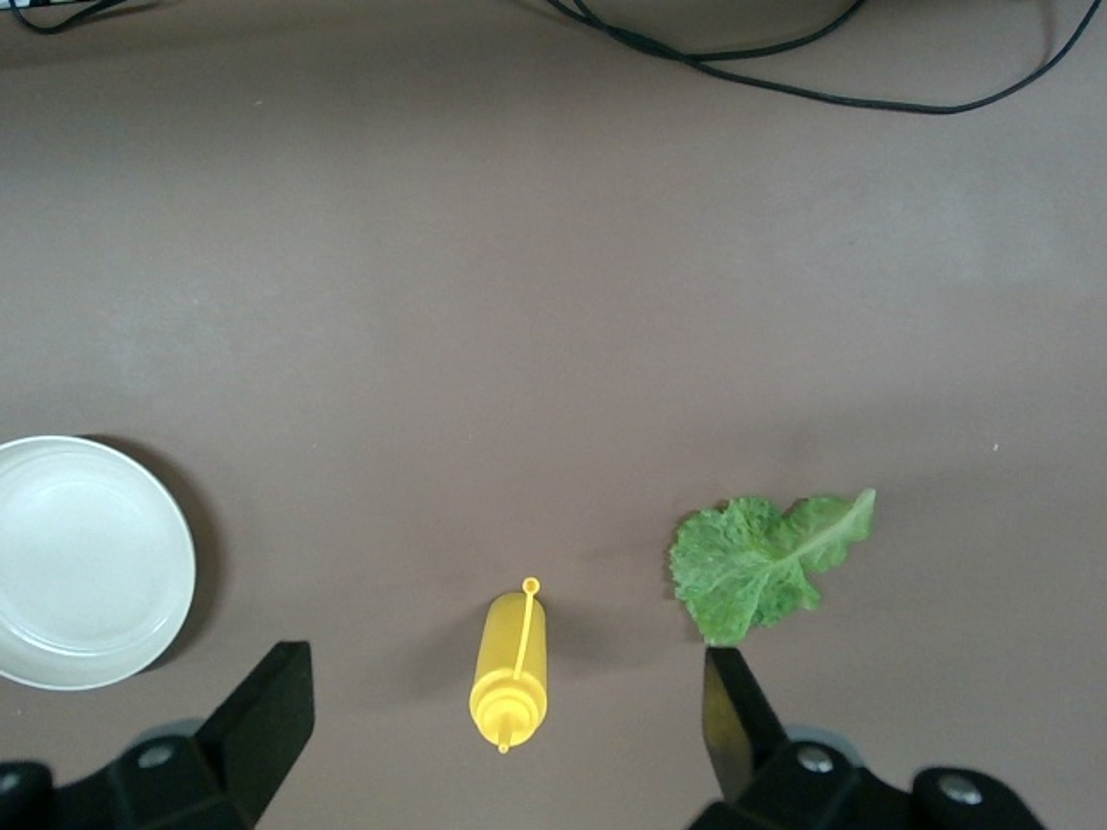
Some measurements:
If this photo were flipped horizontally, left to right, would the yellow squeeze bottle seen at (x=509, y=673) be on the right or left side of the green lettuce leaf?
right
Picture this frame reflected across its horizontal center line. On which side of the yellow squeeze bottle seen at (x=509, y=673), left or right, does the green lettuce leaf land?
right
